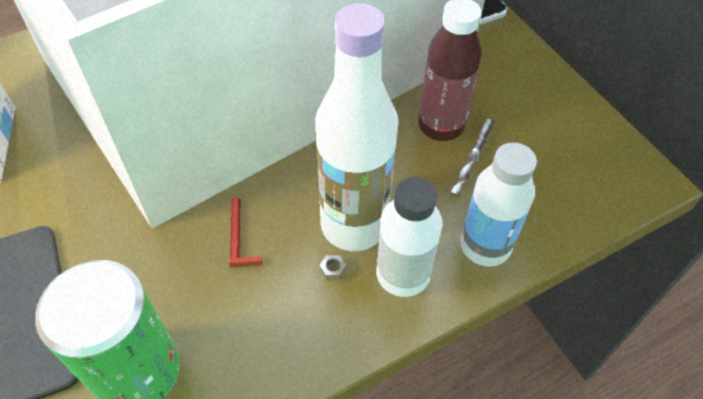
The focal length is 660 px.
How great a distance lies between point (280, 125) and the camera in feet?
1.95

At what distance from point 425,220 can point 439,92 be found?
6.54 inches

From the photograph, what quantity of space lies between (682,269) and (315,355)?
1.713ft

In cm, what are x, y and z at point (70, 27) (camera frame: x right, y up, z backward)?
(-17.5, 10.7, -41.1)

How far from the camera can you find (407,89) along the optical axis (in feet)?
2.23

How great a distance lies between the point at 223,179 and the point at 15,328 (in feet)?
0.68

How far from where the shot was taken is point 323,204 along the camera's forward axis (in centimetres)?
54.3

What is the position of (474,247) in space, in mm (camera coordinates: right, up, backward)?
(103, -40, -554)

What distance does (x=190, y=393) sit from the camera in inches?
19.84

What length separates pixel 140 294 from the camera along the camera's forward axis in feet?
1.38

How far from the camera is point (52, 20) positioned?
0.42 meters

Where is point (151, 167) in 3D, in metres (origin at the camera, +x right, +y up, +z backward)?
(-0.161, 0.026, -0.530)

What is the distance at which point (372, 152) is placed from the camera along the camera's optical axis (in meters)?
0.47

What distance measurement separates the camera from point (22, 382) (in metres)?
0.50

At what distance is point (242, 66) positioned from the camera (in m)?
0.51
